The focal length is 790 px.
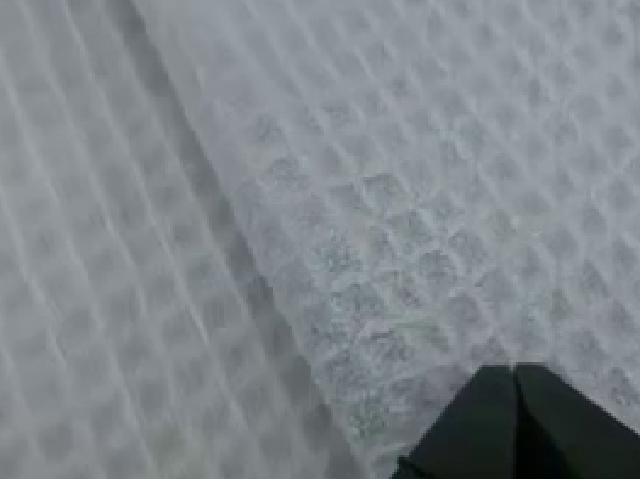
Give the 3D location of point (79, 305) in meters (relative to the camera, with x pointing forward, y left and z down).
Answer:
(0.128, 0.037, 0.010)

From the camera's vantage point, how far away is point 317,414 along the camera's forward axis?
11.9 centimetres

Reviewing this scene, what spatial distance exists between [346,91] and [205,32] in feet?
0.09

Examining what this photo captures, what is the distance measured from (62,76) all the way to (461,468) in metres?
0.11

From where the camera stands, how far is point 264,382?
121 millimetres

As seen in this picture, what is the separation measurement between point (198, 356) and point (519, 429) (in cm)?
5.7

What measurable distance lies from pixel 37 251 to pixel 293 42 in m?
0.06

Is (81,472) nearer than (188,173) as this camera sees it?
Yes

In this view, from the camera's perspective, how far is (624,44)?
0.14m

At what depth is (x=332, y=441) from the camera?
117 millimetres

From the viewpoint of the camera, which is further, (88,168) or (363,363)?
(88,168)

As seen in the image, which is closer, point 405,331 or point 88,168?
point 405,331

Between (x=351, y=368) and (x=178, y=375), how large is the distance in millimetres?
26

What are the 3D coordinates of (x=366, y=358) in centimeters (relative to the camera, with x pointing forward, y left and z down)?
(11.7, -0.7, 1.8)

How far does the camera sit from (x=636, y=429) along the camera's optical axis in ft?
0.36

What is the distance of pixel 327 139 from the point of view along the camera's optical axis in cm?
13.3

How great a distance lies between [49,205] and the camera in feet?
0.45

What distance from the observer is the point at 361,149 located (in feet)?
0.43

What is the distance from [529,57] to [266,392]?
0.244ft

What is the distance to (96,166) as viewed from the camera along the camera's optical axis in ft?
0.46

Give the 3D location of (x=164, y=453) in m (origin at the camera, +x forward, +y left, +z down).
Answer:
(0.117, 0.022, 0.031)
